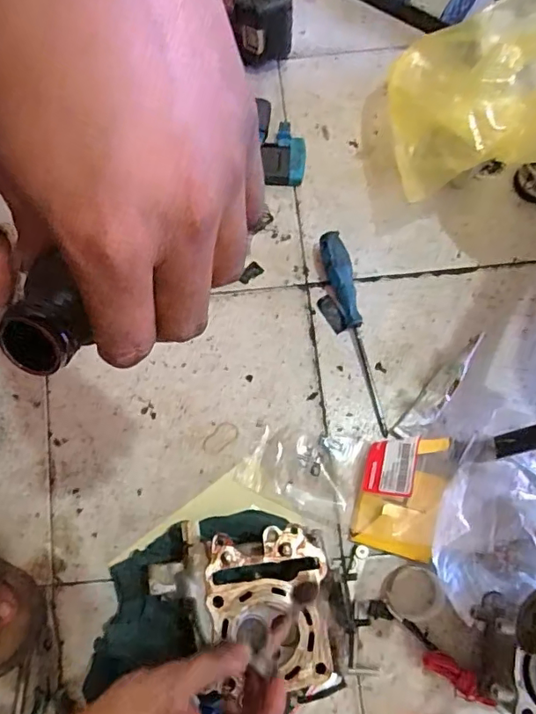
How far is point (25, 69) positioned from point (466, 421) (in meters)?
0.535

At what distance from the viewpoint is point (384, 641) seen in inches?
19.32

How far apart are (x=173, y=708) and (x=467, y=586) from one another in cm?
32.2

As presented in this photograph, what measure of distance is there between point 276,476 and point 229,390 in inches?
4.12

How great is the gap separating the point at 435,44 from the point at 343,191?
0.174 meters

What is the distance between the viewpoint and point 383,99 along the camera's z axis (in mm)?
664

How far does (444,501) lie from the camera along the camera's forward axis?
0.495 metres

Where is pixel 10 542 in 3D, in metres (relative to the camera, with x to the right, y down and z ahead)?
(-0.269, 0.195, 0.503)

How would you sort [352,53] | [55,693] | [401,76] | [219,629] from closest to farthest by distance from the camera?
1. [219,629]
2. [55,693]
3. [401,76]
4. [352,53]

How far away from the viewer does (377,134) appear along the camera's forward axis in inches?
25.82

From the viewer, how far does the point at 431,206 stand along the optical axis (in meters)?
0.643

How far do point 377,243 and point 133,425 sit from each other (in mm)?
346

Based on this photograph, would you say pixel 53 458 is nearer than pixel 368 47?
Yes

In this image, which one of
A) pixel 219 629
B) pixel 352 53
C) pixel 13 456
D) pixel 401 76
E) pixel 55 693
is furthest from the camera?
pixel 352 53

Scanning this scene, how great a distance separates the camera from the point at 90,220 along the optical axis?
0.127 m

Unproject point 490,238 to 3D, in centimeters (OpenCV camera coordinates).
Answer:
(25.3, -13.1, 62.7)

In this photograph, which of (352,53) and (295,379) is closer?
(295,379)

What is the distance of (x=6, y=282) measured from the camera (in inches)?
20.12

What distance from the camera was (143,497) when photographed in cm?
52.5

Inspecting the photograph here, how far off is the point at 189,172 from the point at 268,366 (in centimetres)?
43.7

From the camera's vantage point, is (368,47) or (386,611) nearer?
(386,611)

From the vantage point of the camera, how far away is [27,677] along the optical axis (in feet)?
1.470

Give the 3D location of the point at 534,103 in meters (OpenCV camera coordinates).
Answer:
(0.239, -0.226, 0.510)
